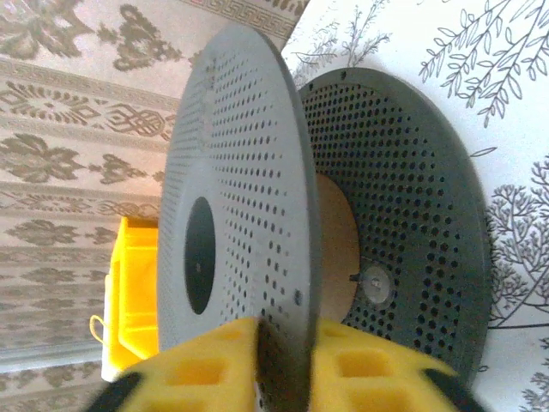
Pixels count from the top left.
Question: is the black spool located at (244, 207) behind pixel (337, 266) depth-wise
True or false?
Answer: False.

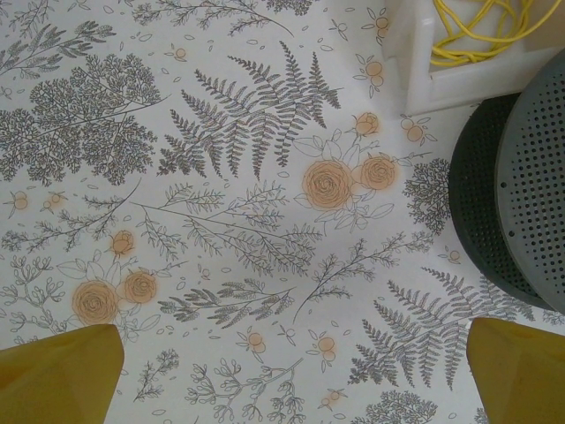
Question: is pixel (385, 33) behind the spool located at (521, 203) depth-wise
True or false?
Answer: True.

